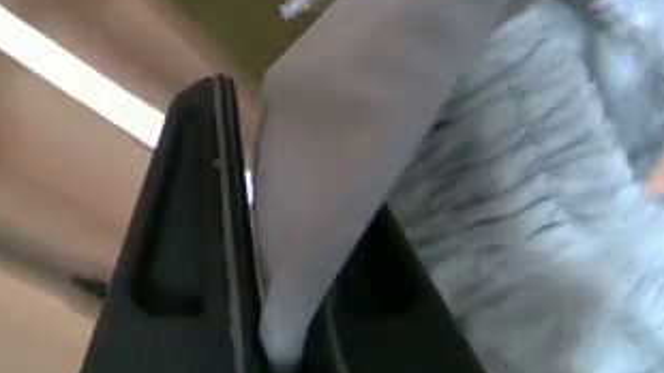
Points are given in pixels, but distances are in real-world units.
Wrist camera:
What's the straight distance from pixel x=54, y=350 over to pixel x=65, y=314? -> Roughly 5.4 centimeters in a straight line.
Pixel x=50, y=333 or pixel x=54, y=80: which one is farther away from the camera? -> I'd go with pixel x=50, y=333.
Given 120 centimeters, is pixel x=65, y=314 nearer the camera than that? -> yes
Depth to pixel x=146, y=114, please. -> Somewhere near 79.8 centimeters.
